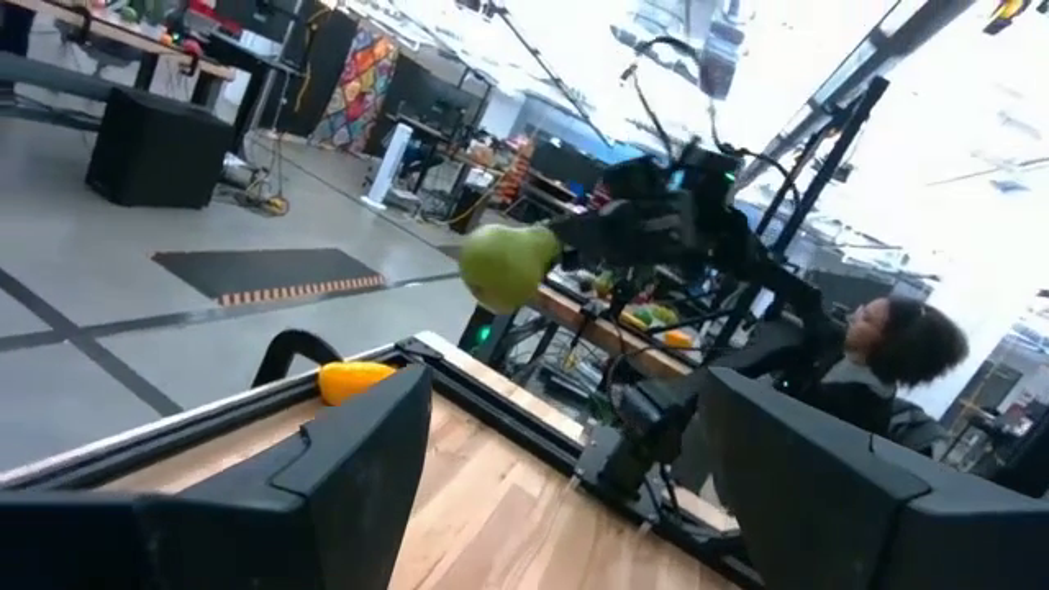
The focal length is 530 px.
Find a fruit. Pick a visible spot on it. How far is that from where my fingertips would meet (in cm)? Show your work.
Where the fingertips would meet: at (577, 392), depth ≈ 11.0 cm
Fruit: at (345, 377), depth ≈ 60.0 cm
Ahead = object depth - fingertip depth = 60.0 - 11.0 = 49.0 cm
Right of the fingertips ≈ -21.7 cm
Down from the fingertips ≈ 7.0 cm
Straight-line distance = √(ahead² + right² + down²) = √(49.0² + (-21.7)² + 7.0²) = 54.0 cm
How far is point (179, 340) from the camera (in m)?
2.046
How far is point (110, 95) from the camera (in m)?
2.759
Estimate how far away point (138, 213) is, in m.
2.873
